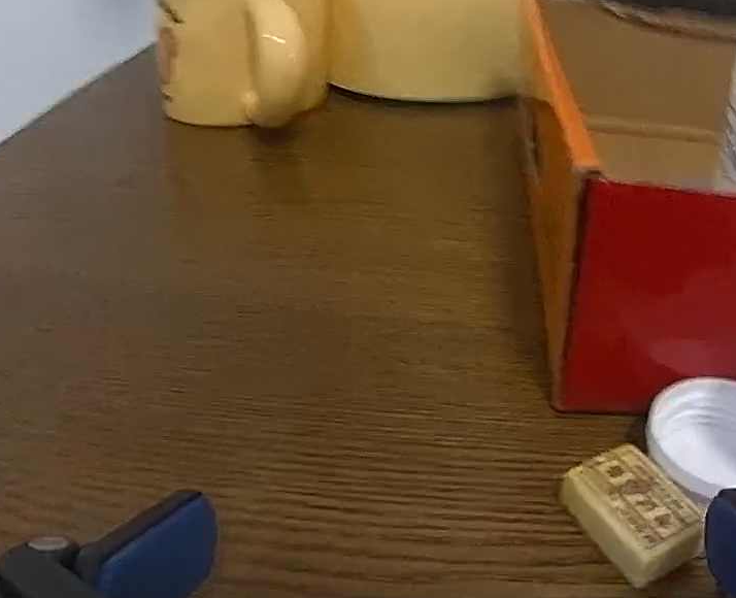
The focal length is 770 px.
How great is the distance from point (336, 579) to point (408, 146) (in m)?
0.25

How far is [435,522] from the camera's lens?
17.6 centimetres

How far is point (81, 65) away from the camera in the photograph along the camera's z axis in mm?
736

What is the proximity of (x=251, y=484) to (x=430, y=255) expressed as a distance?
12.2cm

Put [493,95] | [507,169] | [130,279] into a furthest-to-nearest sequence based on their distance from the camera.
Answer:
1. [493,95]
2. [507,169]
3. [130,279]

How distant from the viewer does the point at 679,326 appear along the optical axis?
0.19 metres

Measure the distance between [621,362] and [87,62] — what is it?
696 mm

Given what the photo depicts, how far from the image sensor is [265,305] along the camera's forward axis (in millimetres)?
255

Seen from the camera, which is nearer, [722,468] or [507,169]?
[722,468]

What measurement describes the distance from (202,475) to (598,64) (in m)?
0.29

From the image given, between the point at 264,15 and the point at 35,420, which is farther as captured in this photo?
the point at 264,15

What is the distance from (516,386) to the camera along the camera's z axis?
216 millimetres

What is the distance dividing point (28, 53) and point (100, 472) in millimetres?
693

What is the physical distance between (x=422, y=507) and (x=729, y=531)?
81mm

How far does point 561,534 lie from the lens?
170 mm

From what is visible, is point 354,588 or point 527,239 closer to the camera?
point 354,588

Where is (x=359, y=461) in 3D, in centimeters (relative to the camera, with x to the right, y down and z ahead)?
(-0.3, 4.1, 19.4)

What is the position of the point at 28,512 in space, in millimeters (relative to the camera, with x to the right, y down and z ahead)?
(-89, 54, 180)

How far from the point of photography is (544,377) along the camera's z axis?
21.9 centimetres

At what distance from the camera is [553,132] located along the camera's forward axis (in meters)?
0.21

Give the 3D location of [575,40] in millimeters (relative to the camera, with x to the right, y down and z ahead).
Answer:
(102, -131, 363)

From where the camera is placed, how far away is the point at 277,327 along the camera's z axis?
24.4 cm

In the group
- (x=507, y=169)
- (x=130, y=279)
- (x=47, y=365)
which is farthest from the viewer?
(x=507, y=169)
